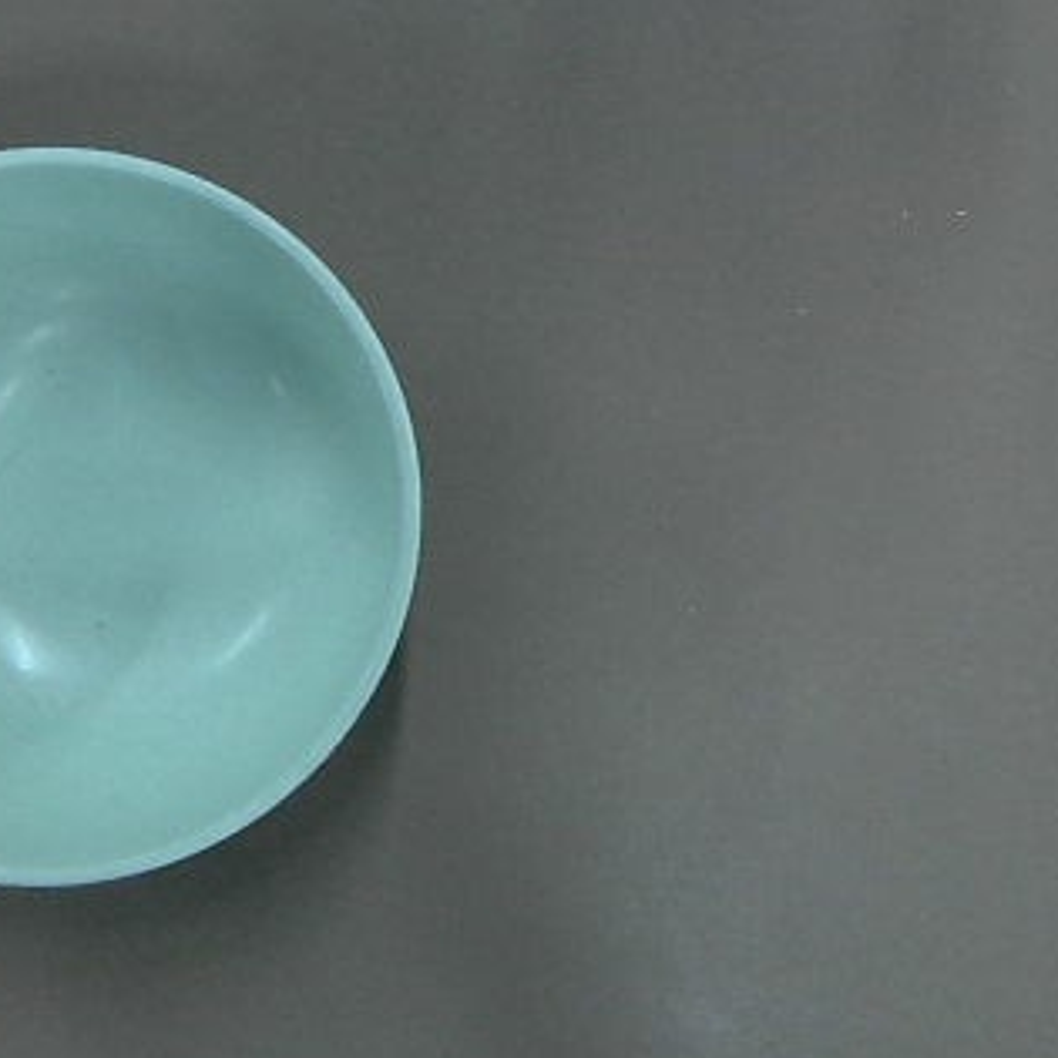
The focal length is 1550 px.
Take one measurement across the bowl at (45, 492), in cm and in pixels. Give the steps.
Physical size ≈ 13.6 cm
Edge pixels: (45, 149), (45, 885)
Apparent size = 885 - 149 = 736 px
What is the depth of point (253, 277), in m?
0.310
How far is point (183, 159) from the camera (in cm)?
34.2
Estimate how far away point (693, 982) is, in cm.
34.5
